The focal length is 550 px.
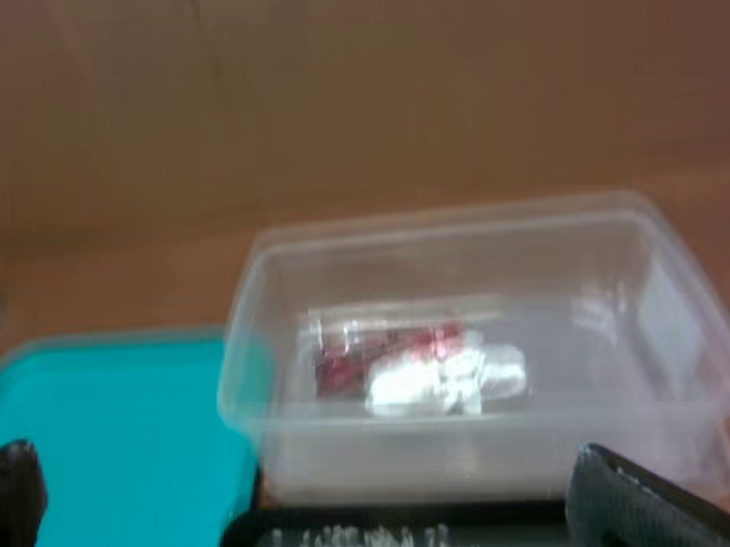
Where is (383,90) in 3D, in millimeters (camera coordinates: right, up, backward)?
(18, 200, -604)

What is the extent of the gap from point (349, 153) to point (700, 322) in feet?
1.32

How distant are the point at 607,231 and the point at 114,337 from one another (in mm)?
488

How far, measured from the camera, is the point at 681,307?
0.39 metres

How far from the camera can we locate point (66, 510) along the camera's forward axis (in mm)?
417

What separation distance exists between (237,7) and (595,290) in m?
0.43

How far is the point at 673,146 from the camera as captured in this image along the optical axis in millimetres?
665

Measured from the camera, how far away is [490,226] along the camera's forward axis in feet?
1.51

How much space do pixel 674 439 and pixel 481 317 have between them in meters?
0.20

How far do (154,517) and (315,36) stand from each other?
18.58 inches

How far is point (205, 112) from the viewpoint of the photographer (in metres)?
0.61

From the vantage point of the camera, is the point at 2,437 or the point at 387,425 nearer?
the point at 387,425

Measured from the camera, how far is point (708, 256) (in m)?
0.55

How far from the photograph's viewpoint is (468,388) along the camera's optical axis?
0.43 metres

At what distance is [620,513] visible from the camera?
3.33 inches

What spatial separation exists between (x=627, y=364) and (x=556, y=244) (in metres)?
0.11

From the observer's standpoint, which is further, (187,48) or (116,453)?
(187,48)

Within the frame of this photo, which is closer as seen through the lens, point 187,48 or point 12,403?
point 12,403

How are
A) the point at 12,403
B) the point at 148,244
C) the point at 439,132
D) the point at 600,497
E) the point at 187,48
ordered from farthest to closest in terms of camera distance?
1. the point at 148,244
2. the point at 439,132
3. the point at 187,48
4. the point at 12,403
5. the point at 600,497

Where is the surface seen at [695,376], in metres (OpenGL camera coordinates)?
(0.209, -0.066, -0.375)

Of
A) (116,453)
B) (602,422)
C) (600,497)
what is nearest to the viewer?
(600,497)

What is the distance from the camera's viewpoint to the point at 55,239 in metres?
0.72

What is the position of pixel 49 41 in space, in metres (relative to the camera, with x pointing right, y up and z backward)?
(-0.337, 0.248, -0.548)
